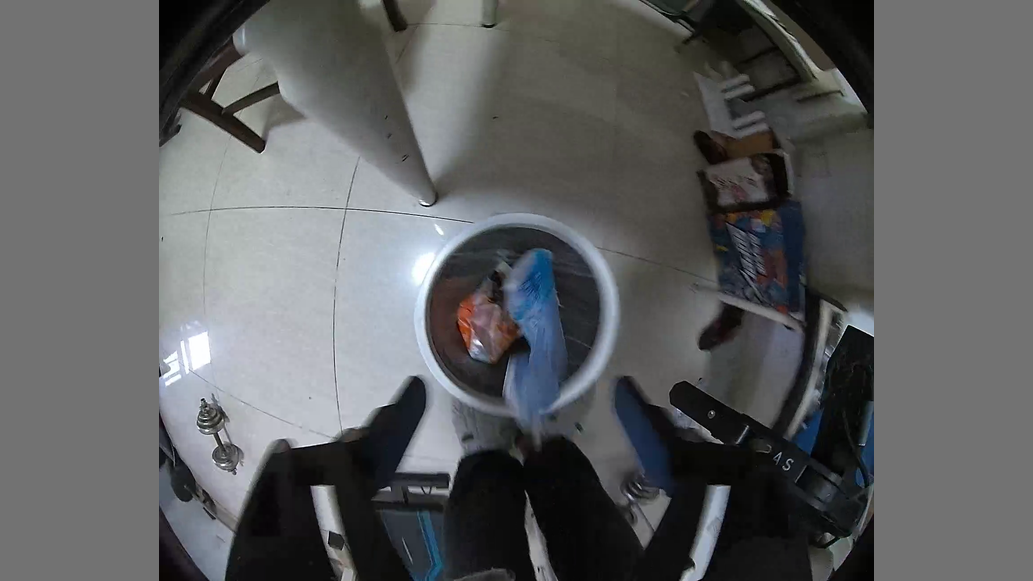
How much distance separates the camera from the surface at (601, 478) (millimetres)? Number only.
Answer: 732
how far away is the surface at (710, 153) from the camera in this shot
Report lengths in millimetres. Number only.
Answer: 594
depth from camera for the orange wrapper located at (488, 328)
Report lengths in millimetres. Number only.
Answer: 436
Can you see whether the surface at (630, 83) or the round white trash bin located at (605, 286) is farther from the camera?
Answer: surface at (630, 83)
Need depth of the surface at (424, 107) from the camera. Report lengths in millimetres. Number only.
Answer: 483
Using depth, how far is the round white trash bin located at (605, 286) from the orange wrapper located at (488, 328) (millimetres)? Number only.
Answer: 200
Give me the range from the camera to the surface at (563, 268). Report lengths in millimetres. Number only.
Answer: 408
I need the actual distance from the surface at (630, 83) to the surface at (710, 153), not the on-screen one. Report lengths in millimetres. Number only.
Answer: 323
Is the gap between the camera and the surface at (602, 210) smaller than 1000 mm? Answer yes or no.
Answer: yes
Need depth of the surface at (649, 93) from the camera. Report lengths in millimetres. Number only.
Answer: 559
